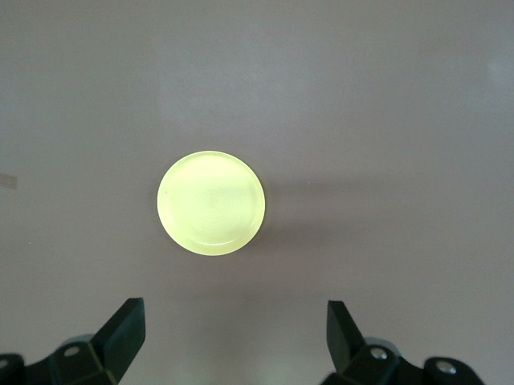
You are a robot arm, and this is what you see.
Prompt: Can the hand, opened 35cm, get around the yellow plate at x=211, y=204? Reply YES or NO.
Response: YES

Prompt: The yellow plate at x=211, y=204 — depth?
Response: The camera is 548mm from the yellow plate at x=211, y=204.

